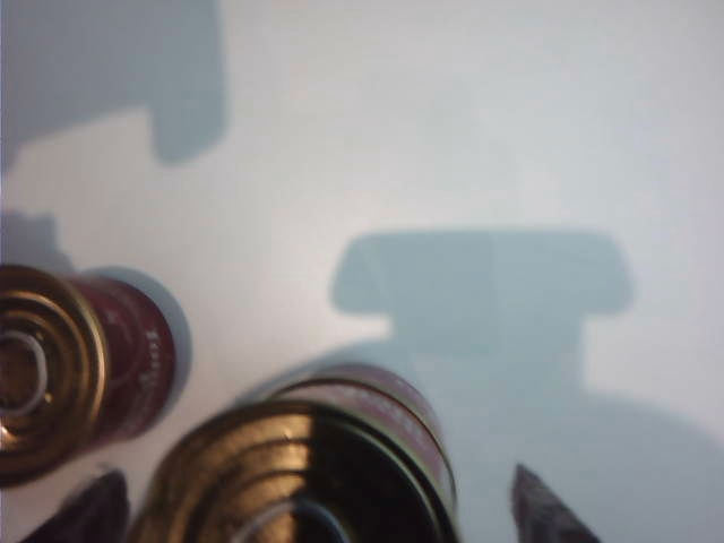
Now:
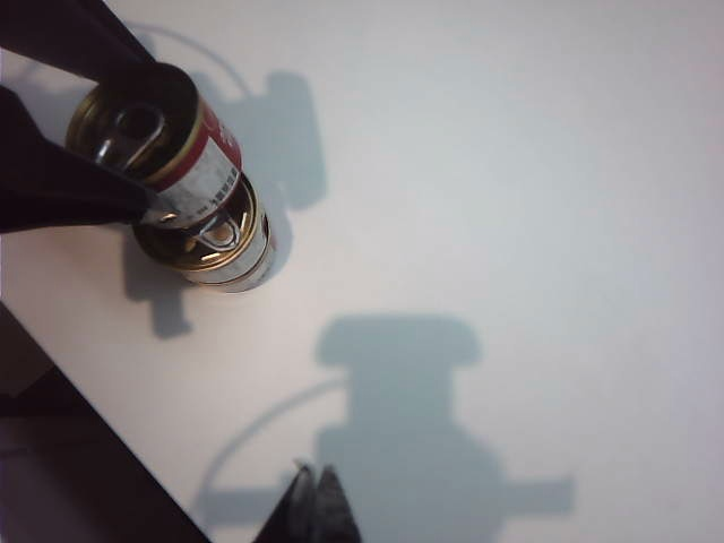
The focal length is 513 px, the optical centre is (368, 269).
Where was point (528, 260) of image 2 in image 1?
out of view
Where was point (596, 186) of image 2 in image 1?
out of view
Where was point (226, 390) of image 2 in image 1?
out of view
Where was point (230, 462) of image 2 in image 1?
out of view
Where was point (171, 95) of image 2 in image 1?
moved
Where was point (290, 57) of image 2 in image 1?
[536, 74]
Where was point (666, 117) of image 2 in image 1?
out of view
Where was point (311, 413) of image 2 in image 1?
out of view
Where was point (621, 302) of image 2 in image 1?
out of view
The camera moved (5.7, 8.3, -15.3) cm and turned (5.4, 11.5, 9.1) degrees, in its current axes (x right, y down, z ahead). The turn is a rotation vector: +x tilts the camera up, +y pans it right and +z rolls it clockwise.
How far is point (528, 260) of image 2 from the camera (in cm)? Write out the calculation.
Match in image 1: out of view, so can't triangulate
Depth by eye ≈ 30.7 cm
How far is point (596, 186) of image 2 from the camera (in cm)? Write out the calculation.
Match in image 1: out of view, so can't triangulate
Depth by eye ≈ 31.8 cm
